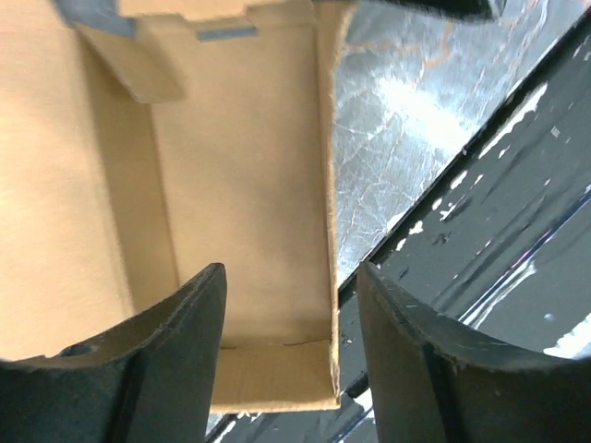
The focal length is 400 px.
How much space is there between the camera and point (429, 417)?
0.068m

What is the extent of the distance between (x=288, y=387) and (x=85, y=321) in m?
0.101

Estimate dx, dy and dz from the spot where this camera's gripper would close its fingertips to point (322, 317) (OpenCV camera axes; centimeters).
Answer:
(1.8, 3.8, 8.6)

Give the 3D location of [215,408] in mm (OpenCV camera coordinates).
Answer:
(-39, 91, 192)

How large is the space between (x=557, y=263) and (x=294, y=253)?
0.146 metres

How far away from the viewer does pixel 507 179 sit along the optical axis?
21.2cm

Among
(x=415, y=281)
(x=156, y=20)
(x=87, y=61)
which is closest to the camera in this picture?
(x=87, y=61)

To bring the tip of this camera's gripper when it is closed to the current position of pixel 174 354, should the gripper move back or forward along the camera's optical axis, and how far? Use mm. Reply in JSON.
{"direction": "back", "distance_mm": 61}

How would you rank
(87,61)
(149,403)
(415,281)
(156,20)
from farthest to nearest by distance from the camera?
(415,281), (156,20), (87,61), (149,403)

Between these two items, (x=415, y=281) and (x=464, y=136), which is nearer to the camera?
(x=464, y=136)

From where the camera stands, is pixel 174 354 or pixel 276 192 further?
pixel 276 192

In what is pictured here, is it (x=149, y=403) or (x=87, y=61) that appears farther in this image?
(x=87, y=61)

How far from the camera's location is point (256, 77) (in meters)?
0.202

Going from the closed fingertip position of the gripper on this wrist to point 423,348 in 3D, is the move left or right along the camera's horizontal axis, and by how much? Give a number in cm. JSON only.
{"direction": "right", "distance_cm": 2.5}

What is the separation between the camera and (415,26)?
194 millimetres

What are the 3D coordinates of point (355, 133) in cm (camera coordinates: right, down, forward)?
(3.1, -4.6, 20.8)

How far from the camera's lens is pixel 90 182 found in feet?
0.527

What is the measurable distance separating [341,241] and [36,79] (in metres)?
0.158

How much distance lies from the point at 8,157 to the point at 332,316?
6.56 inches

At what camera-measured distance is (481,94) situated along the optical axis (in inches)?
7.92

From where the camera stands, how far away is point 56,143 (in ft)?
0.512

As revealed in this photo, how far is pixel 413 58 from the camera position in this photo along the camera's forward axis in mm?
198

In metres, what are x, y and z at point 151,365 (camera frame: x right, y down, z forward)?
(-0.027, 0.028, 0.076)

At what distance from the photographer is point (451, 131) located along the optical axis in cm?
20.6

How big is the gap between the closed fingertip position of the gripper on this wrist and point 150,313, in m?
0.062

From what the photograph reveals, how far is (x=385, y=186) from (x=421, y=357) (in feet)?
0.497
